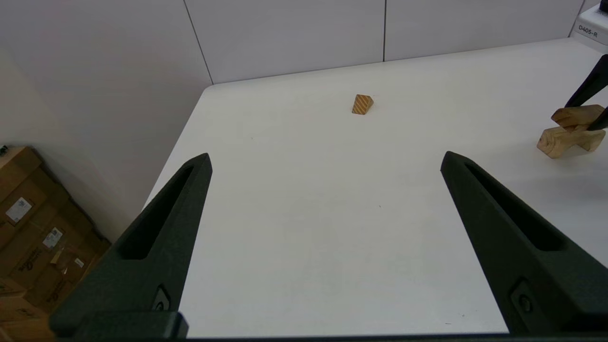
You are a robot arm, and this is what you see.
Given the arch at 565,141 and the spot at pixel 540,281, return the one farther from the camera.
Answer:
In this photo, of the arch at 565,141 and the spot at pixel 540,281, the more distant one is the arch at 565,141.
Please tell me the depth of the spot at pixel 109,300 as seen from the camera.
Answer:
From the lens, the spot at pixel 109,300 is about 6.2 cm away.
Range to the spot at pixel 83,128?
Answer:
From the viewpoint of this photo, the spot at pixel 83,128 is 80.5 cm away.
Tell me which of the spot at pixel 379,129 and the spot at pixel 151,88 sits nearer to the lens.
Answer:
Depth-wise, of the spot at pixel 379,129 and the spot at pixel 151,88, the nearer is the spot at pixel 379,129.
